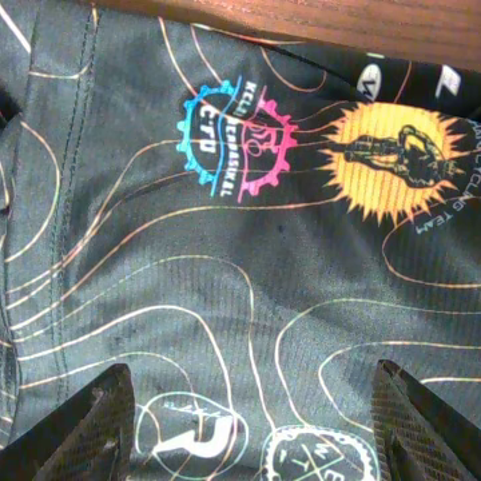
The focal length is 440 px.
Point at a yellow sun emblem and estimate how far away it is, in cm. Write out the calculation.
Position in the image: (392, 152)
Endpoints: (329, 163), (454, 163)
Apparent size = 454 - 329 = 125 px
Physical size ≈ 3.4 cm
Depth = focal length · physical size / apparent size = 440 · 3.4 / 125 = 12.0 cm
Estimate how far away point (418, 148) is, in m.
0.120
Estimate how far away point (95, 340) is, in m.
0.157
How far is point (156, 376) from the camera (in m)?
0.163
